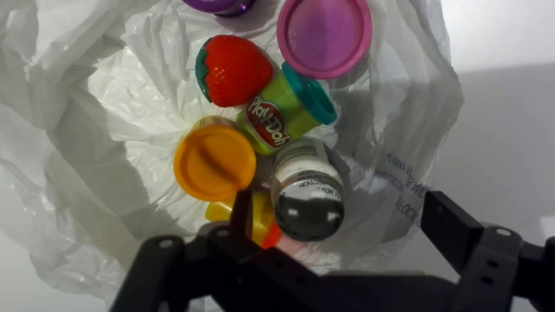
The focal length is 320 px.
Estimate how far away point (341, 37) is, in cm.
17.5
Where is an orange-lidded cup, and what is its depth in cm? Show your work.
Position in the image: (214, 162)
Edge pixels: (185, 192), (243, 135)
Apparent size = √((243 − 185)² + (192 − 135)²) = 81 px
True size ≈ 5.1 cm
Depth = focal length × true size ÷ apparent size = 320 × 5.1 ÷ 81 = 20.1 cm
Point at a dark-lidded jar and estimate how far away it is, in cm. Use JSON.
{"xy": [309, 203], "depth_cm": 17.3}
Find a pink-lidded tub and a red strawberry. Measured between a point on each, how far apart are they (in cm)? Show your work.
Pink-lidded tub: at (325, 36), depth ≈ 17.6 cm
Red strawberry: at (236, 71), depth ≈ 19.6 cm
Offset in the image plane ≈ 5.4 cm
Depth offset = 19.6 − 17.6 = 2.0 cm
Distance = √(offset in the image plane² + depth offset²) = √(5.4² + 2.0²) = 5.8 cm
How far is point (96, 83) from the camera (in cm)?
23.8
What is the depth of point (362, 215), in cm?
20.9
